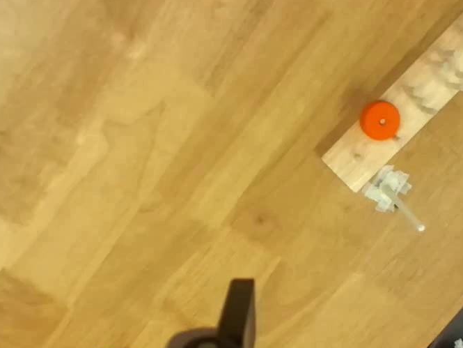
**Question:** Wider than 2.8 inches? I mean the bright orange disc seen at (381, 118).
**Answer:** No

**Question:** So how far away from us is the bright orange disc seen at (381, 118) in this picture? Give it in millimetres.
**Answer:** About 493 millimetres.

